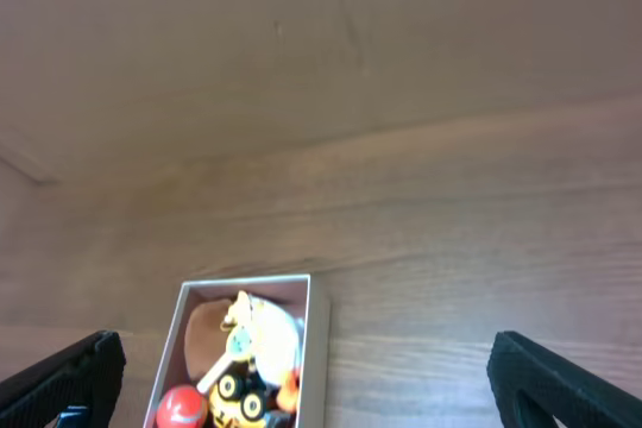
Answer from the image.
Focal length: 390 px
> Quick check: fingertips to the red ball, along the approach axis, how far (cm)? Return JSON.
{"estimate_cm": 24.4}
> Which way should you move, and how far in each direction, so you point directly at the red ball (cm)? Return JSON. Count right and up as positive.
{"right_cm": -13.2, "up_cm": -31.4}
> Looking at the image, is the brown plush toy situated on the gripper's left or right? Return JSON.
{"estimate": "left"}
